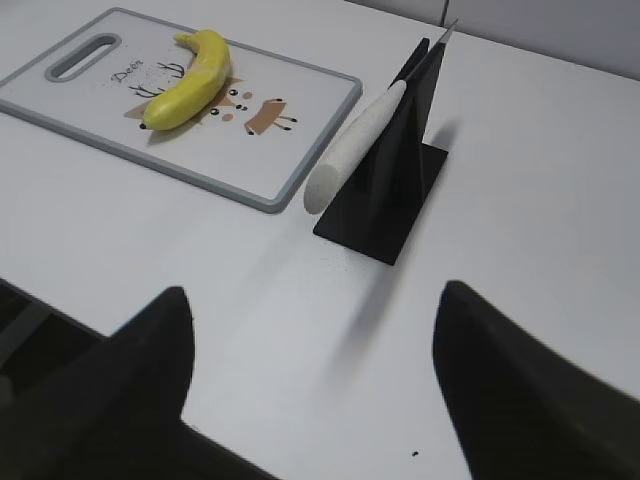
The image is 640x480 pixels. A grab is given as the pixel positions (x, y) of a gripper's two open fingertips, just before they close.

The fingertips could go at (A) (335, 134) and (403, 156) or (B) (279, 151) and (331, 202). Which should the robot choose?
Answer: A

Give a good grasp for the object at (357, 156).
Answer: [[332, 129], [410, 157]]

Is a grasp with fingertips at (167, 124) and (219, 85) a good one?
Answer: No

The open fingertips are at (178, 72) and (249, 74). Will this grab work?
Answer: Yes

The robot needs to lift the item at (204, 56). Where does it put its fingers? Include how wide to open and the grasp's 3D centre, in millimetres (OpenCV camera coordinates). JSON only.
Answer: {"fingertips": [[175, 81], [249, 72]], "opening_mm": 84, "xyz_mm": [-125, -167, 566]}

